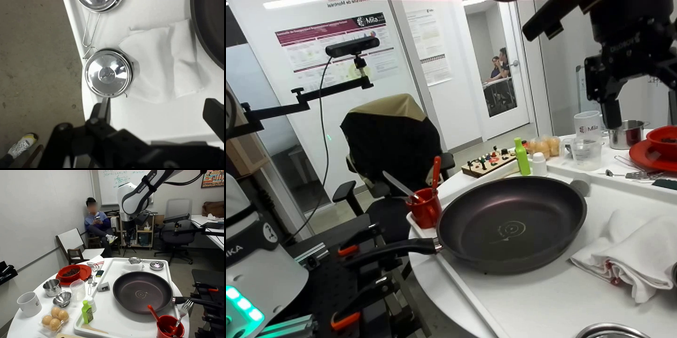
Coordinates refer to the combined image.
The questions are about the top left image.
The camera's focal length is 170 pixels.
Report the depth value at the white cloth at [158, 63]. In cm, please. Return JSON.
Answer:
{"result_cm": 36.2}
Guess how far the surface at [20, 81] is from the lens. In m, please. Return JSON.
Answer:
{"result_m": 1.422}
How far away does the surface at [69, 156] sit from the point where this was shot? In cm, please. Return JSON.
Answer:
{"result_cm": 8.9}
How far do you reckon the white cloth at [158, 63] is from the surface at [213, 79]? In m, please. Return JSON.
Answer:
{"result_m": 0.119}
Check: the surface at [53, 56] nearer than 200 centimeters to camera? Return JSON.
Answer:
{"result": true}
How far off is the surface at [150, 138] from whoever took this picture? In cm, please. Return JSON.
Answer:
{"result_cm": 42.2}
